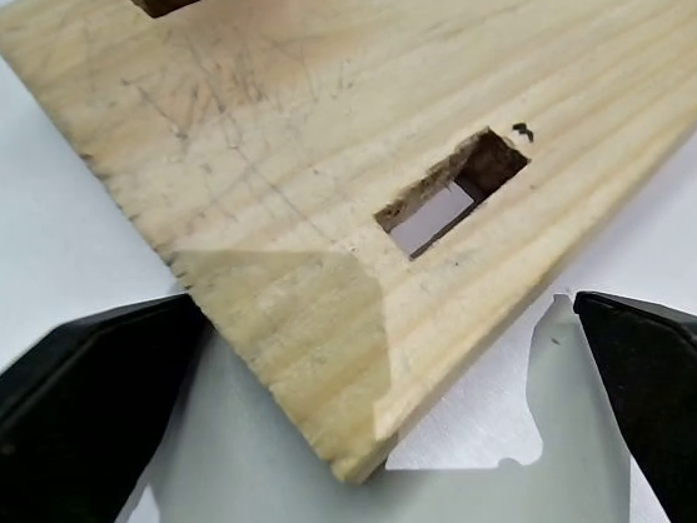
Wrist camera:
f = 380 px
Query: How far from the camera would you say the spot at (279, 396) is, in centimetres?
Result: 6.5 centimetres
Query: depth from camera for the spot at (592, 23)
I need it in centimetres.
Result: 10.7 centimetres
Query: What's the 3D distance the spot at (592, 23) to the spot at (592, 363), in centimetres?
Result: 9.6 centimetres
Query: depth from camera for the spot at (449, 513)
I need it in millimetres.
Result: 81 millimetres
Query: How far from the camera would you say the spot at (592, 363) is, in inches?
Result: 3.7 inches
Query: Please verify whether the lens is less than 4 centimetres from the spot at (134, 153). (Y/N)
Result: N
